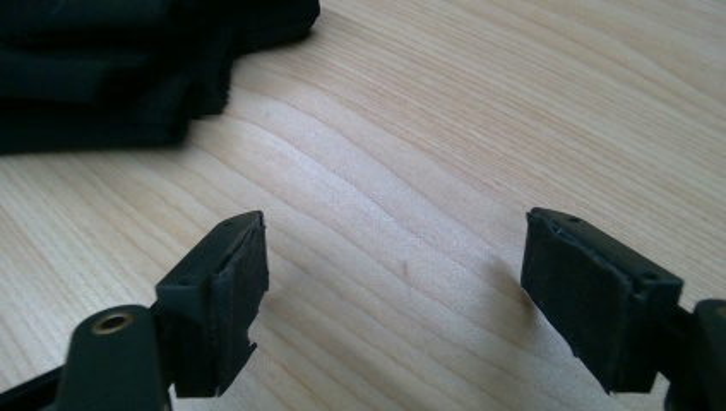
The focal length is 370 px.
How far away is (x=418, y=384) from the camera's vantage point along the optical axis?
96 millimetres

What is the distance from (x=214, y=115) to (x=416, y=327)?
0.335 feet

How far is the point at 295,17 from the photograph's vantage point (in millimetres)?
147

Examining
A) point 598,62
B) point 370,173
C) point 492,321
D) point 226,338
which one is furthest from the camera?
point 598,62

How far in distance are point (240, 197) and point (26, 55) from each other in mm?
77

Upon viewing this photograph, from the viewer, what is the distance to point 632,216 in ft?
0.383

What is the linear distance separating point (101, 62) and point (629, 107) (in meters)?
0.181

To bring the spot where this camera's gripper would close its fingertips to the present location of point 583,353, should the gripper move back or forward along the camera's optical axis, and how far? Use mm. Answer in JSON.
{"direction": "back", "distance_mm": 41}

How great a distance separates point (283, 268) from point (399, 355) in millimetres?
41

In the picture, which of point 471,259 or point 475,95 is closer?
point 471,259

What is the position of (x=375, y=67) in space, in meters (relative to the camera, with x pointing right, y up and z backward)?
(0.005, 0.054, -0.147)

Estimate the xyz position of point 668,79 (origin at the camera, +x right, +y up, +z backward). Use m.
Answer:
(0.118, 0.048, -0.143)

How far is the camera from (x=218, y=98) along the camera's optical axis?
135mm

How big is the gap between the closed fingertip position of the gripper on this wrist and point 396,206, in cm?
1.0

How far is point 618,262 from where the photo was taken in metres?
0.064

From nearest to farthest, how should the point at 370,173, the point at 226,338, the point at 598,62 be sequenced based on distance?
the point at 226,338 < the point at 370,173 < the point at 598,62

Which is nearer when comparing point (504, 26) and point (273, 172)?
point (273, 172)

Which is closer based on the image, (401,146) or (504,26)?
(401,146)

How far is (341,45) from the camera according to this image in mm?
153

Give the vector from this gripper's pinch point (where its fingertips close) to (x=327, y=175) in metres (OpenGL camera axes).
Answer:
(-0.020, 0.016, -0.012)

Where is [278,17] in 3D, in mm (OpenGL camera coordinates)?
(-33, 74, -146)

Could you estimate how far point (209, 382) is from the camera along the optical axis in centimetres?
6.2

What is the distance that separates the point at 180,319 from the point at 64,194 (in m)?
0.096

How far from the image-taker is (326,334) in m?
0.102

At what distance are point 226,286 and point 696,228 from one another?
0.137 meters

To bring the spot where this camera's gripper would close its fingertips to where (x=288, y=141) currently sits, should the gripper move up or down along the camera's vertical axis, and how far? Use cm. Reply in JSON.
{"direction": "up", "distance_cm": 2.9}

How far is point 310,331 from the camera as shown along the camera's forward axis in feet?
0.336
